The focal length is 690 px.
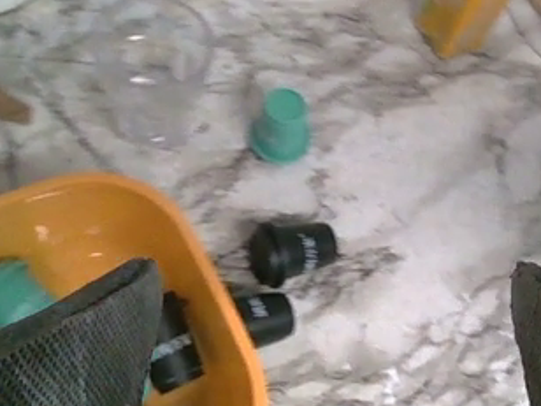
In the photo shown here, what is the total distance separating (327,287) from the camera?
1.285 ft

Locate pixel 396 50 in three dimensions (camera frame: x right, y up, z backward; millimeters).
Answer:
(89, 108, -479)

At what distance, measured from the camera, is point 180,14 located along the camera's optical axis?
18.11 inches

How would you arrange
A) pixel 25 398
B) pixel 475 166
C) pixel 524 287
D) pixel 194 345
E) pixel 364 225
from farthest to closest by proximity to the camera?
pixel 475 166, pixel 364 225, pixel 194 345, pixel 524 287, pixel 25 398

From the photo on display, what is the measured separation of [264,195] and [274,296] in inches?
2.95

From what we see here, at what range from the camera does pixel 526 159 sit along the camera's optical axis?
452 mm

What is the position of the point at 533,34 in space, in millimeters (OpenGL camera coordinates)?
(201, 129, -506)

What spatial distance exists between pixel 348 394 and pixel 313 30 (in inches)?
9.79

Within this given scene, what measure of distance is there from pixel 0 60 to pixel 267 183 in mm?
178

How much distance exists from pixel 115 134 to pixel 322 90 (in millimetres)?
135

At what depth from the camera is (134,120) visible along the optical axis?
1.325 feet

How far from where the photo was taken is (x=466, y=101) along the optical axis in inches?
18.38

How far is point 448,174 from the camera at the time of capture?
0.437m

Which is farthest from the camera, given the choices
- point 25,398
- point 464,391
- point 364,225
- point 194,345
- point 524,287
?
point 364,225

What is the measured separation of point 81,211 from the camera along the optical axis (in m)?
0.346

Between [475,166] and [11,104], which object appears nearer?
[11,104]

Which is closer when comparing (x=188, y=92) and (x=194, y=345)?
(x=194, y=345)

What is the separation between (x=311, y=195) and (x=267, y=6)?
0.494 feet

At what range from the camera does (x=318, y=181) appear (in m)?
0.423

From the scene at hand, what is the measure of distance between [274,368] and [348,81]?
7.88 inches

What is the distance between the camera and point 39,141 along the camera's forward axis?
0.410 m

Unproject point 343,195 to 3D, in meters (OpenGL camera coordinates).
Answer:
(0.045, 0.004, -0.420)

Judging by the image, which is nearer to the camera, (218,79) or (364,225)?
(364,225)
